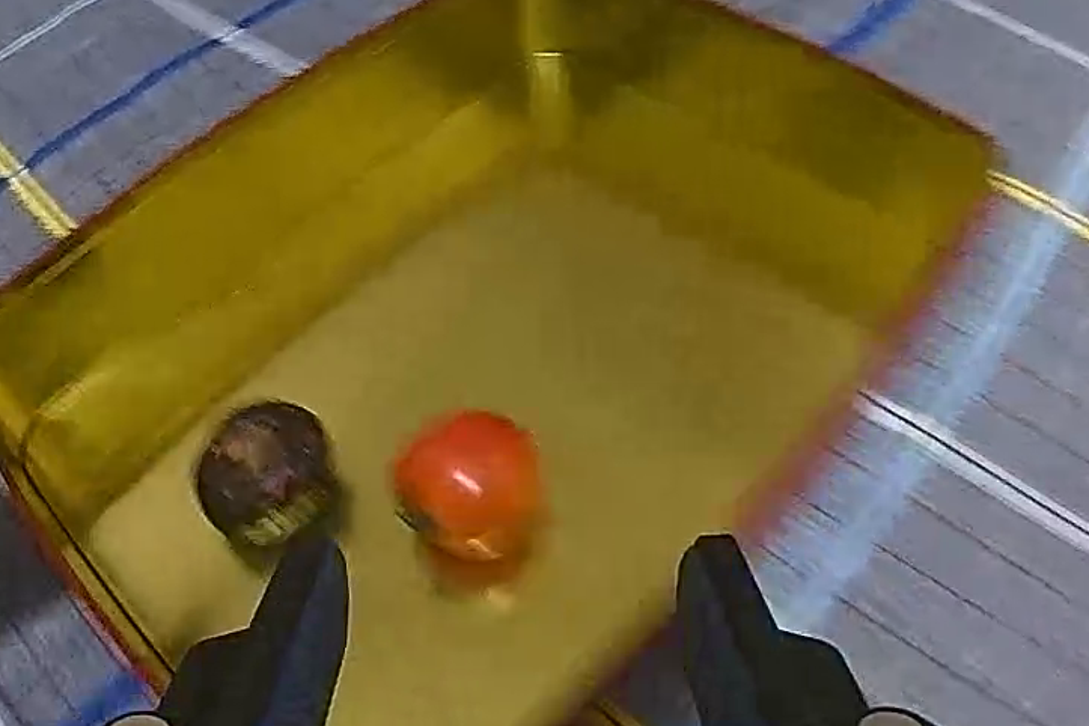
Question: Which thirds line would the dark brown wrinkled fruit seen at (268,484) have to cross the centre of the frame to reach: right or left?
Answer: Right

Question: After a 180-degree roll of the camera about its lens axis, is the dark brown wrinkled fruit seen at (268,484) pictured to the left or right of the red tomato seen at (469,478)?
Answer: Right

